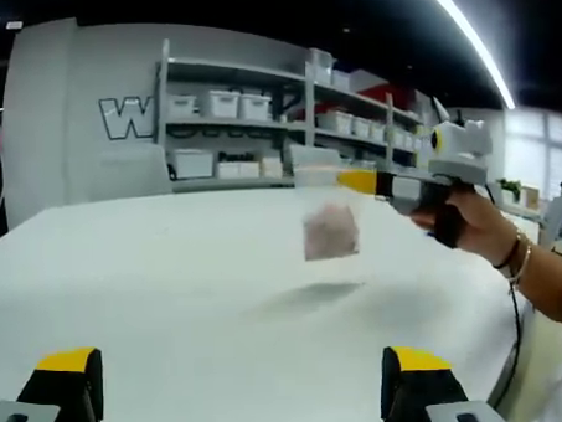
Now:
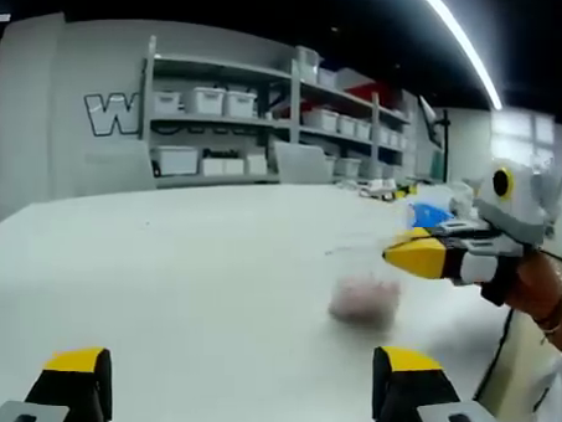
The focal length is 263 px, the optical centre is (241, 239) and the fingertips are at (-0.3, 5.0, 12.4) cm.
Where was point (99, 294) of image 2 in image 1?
[113, 301]
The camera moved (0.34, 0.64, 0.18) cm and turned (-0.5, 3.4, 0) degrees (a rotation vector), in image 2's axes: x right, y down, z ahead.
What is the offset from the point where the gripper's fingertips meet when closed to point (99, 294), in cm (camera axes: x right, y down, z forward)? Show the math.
Same point in image 1: (113, 301)
Lens distortion: too large to triangulate
Depth ≈ 28.0 cm
Right of the camera ≈ -17.1 cm
Down from the camera ≈ 6.7 cm
Offset = (right, down, depth) - fingertips = (-17.1, 6.7, 28.0) - (-0.3, 5.0, 12.4) = (-16.8, 1.7, 15.6) cm
Between the fingers? no
